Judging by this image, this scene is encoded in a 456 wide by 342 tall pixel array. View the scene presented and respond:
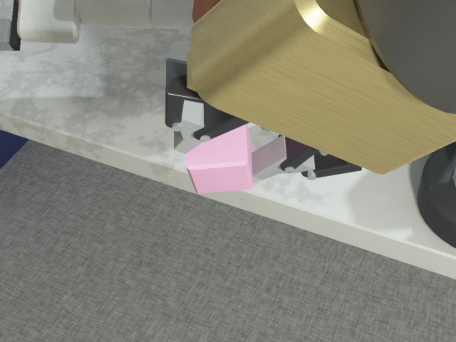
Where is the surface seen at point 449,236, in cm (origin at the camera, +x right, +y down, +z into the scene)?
(19.5, 5.8, 60.5)

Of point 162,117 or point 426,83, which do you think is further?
point 162,117

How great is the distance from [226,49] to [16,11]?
18.93 inches

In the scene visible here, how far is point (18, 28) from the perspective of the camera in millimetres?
656

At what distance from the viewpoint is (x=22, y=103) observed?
768mm

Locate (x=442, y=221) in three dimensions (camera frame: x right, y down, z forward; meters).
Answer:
(0.188, 0.044, 0.603)

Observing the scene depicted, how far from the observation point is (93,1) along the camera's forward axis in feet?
2.14

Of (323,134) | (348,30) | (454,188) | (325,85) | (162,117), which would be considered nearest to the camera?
(348,30)

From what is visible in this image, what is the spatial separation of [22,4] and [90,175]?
4.416ft

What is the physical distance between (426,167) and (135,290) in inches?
46.10

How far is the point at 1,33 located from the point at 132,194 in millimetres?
1285

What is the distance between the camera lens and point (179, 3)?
656mm

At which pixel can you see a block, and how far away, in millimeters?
(221, 163), 313 millimeters

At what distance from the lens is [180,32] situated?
863 millimetres

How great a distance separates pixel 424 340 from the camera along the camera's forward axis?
62.22 inches

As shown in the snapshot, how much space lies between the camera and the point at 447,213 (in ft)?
1.96

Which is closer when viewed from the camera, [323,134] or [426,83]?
[426,83]

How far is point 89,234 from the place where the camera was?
1.82 metres
